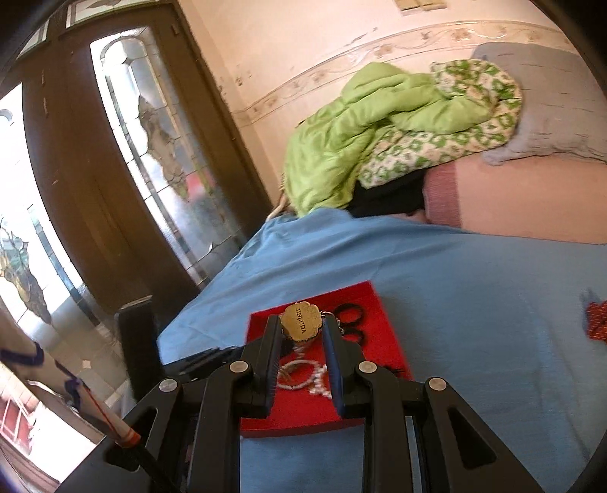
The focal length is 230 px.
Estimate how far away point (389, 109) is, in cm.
49.1
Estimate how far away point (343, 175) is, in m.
0.65
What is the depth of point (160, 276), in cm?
87.4
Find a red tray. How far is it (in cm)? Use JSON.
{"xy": [376, 303], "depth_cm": 38.2}
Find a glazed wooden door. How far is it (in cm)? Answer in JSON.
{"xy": [114, 170], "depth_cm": 66.5}
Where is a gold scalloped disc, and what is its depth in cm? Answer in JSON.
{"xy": [303, 328], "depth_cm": 12.2}
